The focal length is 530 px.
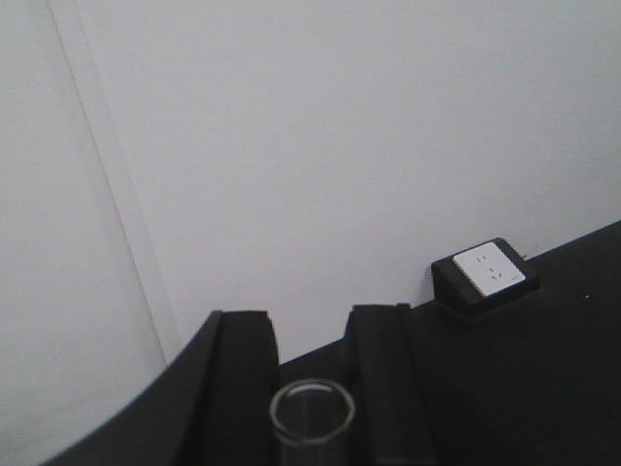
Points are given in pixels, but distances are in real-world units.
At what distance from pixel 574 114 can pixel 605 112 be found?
8.0 centimetres

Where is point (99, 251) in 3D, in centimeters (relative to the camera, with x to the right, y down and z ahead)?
(-26.2, 2.3, 66.7)

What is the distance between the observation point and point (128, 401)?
0.745 m

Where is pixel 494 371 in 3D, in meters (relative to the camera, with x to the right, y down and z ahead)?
(0.246, 0.184, 0.727)

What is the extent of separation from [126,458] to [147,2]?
64.9 cm

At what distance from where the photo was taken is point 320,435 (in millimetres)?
95

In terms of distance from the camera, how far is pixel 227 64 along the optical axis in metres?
0.680

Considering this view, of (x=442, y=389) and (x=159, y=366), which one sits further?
(x=159, y=366)

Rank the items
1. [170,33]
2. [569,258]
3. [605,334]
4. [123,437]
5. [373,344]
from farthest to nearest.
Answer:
[569,258], [605,334], [170,33], [373,344], [123,437]

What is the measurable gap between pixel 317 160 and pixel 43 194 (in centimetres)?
35.5

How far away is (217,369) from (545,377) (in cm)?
69.3

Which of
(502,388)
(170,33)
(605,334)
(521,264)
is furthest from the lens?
(521,264)

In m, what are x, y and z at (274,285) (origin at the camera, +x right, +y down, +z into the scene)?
(-0.052, 0.077, 0.787)

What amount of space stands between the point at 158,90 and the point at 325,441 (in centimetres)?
62.7

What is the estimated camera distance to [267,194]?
746mm

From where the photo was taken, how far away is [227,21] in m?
0.667

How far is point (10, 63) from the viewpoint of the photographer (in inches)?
22.84

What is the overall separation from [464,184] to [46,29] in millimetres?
646

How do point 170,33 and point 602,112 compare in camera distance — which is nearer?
point 170,33

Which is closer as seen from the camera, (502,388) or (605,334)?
(502,388)

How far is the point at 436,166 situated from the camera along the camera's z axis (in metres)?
0.859

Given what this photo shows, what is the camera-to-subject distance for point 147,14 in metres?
0.627

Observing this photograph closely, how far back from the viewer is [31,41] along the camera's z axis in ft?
1.915
